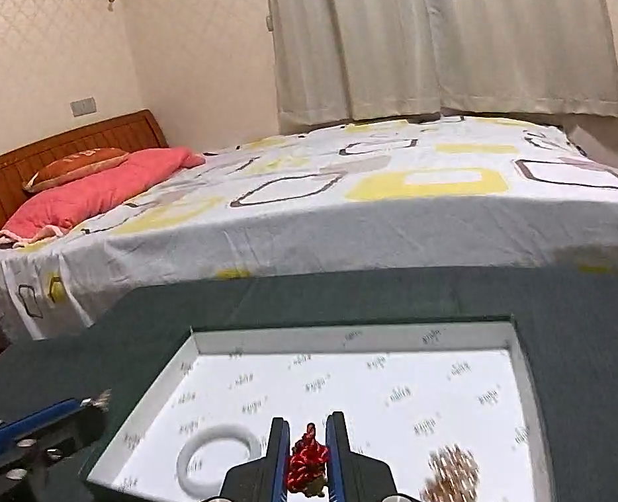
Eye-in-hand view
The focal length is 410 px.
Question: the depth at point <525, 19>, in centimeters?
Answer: I'd estimate 142.2 centimeters.

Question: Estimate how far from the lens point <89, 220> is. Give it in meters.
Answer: About 1.169 meters from the camera.

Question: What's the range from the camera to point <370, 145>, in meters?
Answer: Roughly 1.230 meters.

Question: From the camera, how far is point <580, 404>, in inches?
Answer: Roughly 9.9 inches.

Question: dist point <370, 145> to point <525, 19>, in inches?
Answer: ~42.9 inches

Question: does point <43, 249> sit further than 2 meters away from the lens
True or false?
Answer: false

